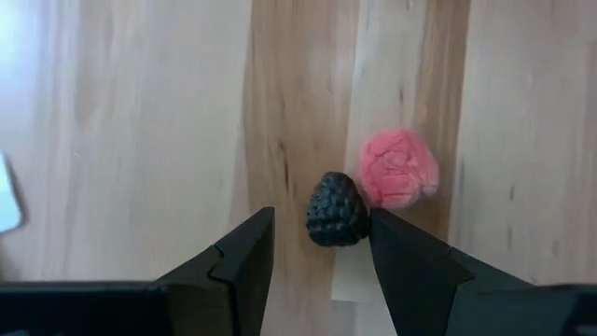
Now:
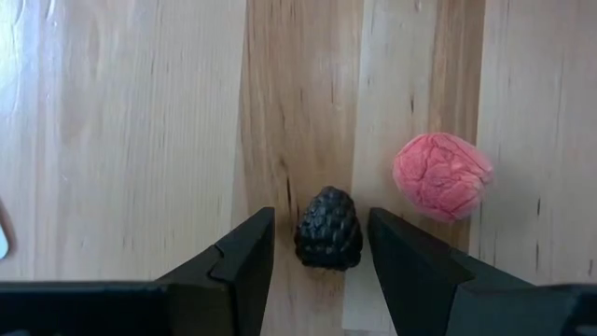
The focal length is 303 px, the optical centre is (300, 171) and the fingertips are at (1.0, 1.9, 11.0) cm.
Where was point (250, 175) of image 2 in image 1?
[251, 157]
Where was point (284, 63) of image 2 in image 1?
[286, 55]
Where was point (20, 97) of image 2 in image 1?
[36, 77]
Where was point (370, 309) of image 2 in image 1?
[359, 283]
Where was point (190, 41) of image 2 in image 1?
[199, 33]
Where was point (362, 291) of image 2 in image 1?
[351, 266]
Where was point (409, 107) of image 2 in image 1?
[399, 98]
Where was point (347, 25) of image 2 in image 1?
[345, 22]
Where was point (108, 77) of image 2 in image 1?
[121, 61]
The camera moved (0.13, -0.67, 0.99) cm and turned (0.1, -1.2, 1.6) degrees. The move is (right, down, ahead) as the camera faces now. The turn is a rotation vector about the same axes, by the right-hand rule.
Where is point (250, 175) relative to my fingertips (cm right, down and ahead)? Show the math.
Same point in image 1: (251, 157)
Lens distortion: small
With the camera's turn undone = (251, 157) rotated by (-0.1, 1.2, -1.6) degrees = (257, 159)
Shift in y = 159 − 175 = -16 px
Pixels from centre = 159 − 171 = -12 px
Depth = (focal length × move down − pixels from centre × move ahead) / shift = (303 × (-0.67) − (-12) × 0.99) / (-16) = (-203.01 − (-11.88)) / (-16) = -191.13 / (-16) = 11.9 cm
Right of the camera = (x − centre x) × depth / focal length = (250 − 300) × 11.9 / 303 = -2.0 cm
Down from the camera = (y − centre y) × depth / focal length = (175 − 171) × 11.9 / 303 = 0.2 cm
Offset = (right, down, depth) − fingertips = (-2.0, 0.2, 11.9) − (1.0, 1.9, 11.0) = (-3.0, -1.7, 0.9) cm
Is that point where the fingertips would close? maybe
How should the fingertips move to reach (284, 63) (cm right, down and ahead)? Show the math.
Same point in image 1: (286, 55)
Lens distortion: small
With the camera's turn undone = (286, 55) rotated by (-0.1, 1.2, -1.6) degrees = (289, 56)
Shift in y = 56 − 63 = -7 px, too small to triangulate
Depth by eye ≈ 11.2 cm
Right of the camera = (x − centre x) × depth / focal length = (284 − 300) × 11.2 / 303 = -0.6 cm
Down from the camera = (y − centre y) × depth / focal length = (63 − 171) × 11.2 / 303 = -4.0 cm
Offset = (right, down, depth) − fingertips = (-0.6, -4.0, 11.2) − (1.0, 1.9, 11.0) = (-1.6, -5.9, 0.2) cm
Is that point where the fingertips would close? no
